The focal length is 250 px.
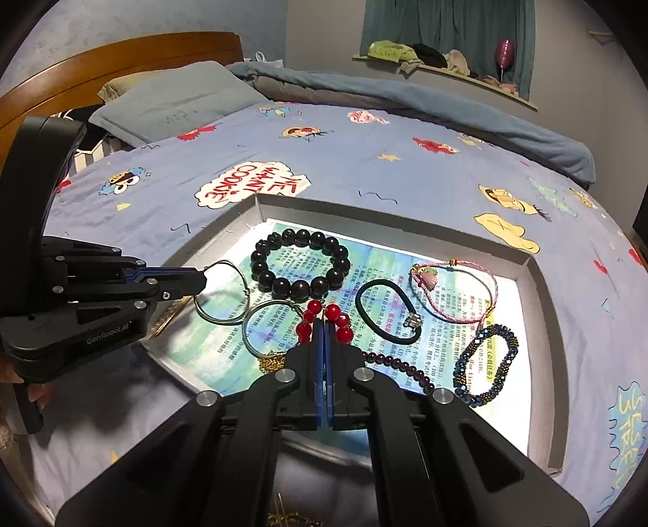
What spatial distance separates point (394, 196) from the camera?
31.4 centimetres

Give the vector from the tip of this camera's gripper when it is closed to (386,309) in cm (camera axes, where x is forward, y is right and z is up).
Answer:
(5.0, 4.7, 0.4)

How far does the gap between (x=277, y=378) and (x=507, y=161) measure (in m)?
0.818

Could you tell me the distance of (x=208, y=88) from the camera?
741mm

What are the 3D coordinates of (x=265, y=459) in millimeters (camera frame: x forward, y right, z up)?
(45, -13, -46)

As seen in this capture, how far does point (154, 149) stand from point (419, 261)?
2.096ft

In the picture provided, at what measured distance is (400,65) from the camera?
1.465 m

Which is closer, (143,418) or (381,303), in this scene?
(143,418)

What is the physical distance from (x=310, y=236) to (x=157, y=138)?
629 mm

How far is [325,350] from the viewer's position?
0.099m

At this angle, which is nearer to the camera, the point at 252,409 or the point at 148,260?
the point at 252,409

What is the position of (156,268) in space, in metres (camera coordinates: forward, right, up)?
(0.143, -0.112, -0.002)

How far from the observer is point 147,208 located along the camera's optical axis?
0.293 m

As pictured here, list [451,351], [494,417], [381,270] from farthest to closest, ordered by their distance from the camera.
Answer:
[381,270] > [451,351] > [494,417]

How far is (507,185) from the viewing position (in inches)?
15.40

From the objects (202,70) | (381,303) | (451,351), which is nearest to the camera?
(451,351)

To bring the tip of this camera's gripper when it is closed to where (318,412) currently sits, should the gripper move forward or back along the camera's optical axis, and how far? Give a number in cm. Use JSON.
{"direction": "back", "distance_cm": 6.3}

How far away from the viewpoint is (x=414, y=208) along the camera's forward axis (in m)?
0.290

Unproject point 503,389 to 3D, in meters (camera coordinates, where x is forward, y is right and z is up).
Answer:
(0.119, 0.123, -0.083)

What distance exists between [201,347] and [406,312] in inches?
5.89

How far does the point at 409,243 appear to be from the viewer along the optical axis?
0.220m

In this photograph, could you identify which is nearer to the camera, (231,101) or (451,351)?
(451,351)

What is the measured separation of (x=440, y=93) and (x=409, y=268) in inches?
38.77

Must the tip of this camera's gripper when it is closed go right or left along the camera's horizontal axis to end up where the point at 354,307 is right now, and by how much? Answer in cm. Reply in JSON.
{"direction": "right", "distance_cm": 2.4}

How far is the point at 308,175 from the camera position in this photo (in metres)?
0.356

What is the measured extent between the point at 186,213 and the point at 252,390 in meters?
0.282

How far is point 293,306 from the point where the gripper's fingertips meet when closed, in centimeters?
5.8
